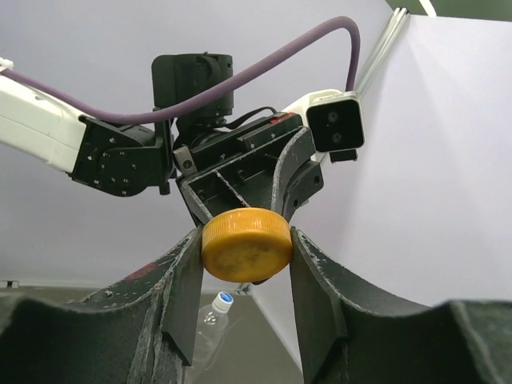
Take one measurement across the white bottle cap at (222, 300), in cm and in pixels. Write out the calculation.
Physical size ≈ 3.7 cm
Edges: (217, 311), (227, 292)
Size in pixels = √((227 − 217)² + (311 − 292)²) = 21 px
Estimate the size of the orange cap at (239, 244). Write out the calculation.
Physical size ≈ 3.5 cm
Edges: (202, 244), (291, 244)
Size in pixels = 291 − 202 = 89 px
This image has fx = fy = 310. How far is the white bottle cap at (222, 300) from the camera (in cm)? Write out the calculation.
Depth = focal length × physical size / size in pixels = 310 × 3.7 / 21 = 54.6 cm
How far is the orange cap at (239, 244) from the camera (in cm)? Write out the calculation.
Depth = focal length × physical size / size in pixels = 310 × 3.5 / 89 = 12.2 cm
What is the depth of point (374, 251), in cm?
77.3
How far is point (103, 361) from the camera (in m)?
0.053
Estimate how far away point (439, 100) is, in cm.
73.0
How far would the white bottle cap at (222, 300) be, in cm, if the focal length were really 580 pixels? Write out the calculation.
Depth = focal length × physical size / size in pixels = 580 × 3.7 / 21 = 102.2 cm
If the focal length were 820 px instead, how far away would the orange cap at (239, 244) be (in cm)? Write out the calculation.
Depth = focal length × physical size / size in pixels = 820 × 3.5 / 89 = 32.2 cm
